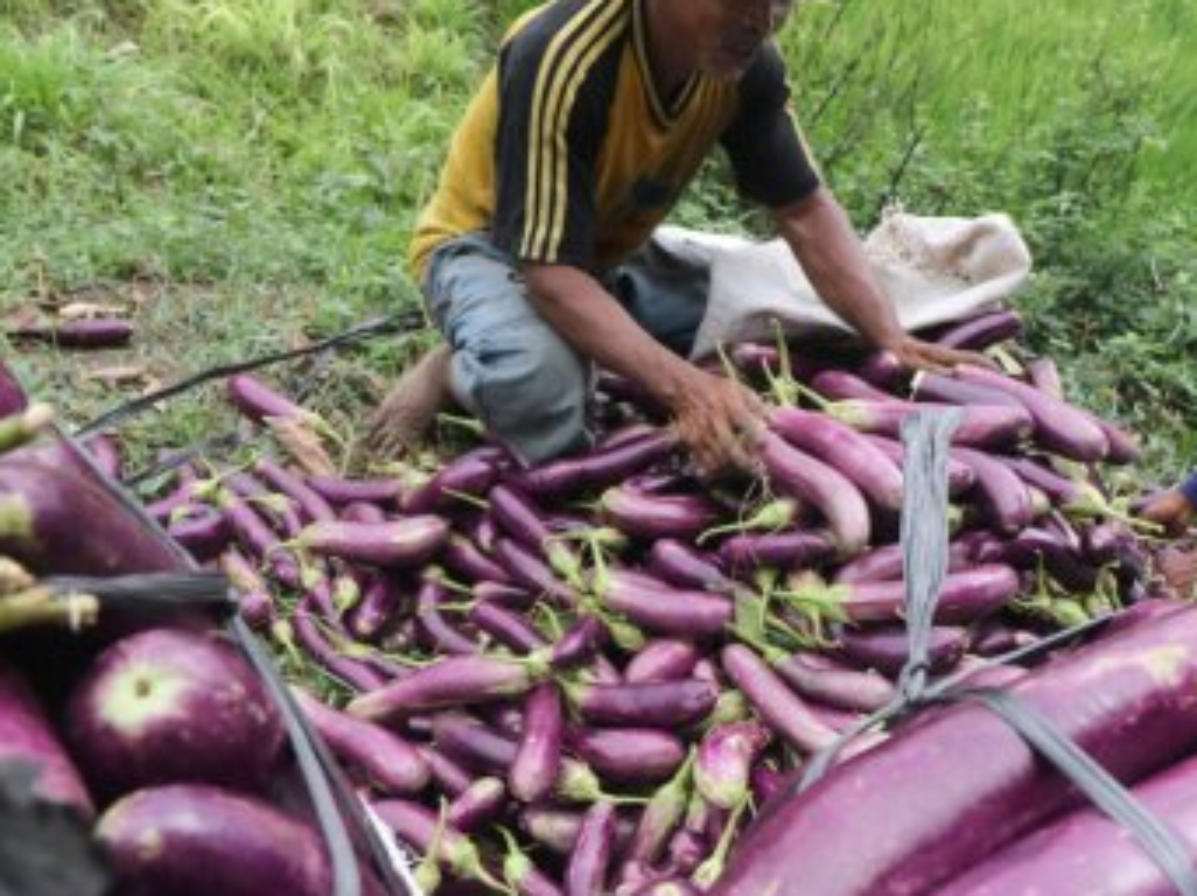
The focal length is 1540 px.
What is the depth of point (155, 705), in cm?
82.7
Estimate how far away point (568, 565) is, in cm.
170.5
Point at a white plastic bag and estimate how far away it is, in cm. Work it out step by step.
Position in the image: (894, 250)
Opposite edges: (659, 246), (1027, 260)
Span in pixels = √((1027 - 659)² + (260 - 246)²) = 368 px
Real span ≈ 51.1 cm
Depth = focal length · real span / span in pixels = 1540 · 51.1 / 368 = 213.8 cm
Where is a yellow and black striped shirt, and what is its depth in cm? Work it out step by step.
Position in the image: (603, 138)
Opposite edges: (439, 180), (789, 99)
Span in pixels = √((789 - 439)² + (180 - 99)²) = 359 px
Real span ≈ 46.1 cm
Depth = focal length · real span / span in pixels = 1540 · 46.1 / 359 = 197.8 cm
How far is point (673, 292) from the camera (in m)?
2.212
